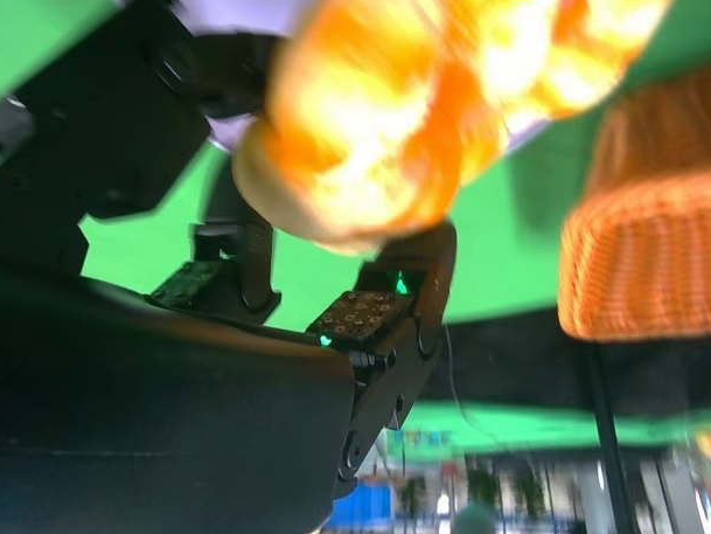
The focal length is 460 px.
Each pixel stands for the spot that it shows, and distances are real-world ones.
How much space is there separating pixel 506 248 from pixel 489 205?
60 mm

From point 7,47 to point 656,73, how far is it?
30.3 centimetres

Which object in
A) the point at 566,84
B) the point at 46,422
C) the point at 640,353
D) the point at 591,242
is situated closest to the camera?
the point at 46,422

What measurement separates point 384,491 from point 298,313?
57.7 cm

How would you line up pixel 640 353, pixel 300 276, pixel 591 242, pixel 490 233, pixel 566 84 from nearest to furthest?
pixel 566 84
pixel 591 242
pixel 490 233
pixel 300 276
pixel 640 353

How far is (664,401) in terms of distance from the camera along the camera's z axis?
670 millimetres

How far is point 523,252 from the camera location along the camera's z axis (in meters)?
0.35

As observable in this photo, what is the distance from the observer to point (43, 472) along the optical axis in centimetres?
4.1

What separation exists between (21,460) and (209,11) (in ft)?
0.61

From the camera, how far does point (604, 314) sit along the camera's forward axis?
1.013ft

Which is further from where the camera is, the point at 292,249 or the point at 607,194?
the point at 292,249

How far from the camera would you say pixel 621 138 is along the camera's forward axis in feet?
0.68

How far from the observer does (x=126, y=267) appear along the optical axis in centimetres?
40.2

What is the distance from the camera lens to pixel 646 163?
0.597ft

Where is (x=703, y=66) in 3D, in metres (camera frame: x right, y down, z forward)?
(0.162, -0.094, 0.208)

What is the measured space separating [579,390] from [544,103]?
69.2 cm

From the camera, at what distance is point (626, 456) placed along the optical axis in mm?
873

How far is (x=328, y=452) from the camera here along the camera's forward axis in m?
0.07

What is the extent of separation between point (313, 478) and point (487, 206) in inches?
10.26

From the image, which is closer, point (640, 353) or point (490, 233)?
point (490, 233)

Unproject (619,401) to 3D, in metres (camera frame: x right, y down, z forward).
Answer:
(0.404, 0.206, 0.690)

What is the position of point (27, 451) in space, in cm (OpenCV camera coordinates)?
(-2.9, 1.6, 4.0)

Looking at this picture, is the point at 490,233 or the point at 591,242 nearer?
the point at 591,242
